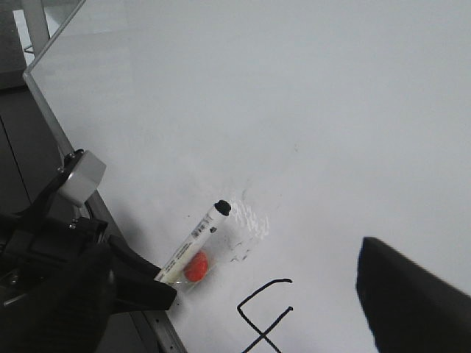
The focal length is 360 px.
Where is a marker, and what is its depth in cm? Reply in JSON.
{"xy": [218, 212], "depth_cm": 33.6}
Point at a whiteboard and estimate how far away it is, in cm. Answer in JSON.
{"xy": [316, 114], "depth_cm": 36.3}
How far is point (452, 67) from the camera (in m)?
0.304
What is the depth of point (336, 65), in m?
0.368
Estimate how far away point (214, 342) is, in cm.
33.1
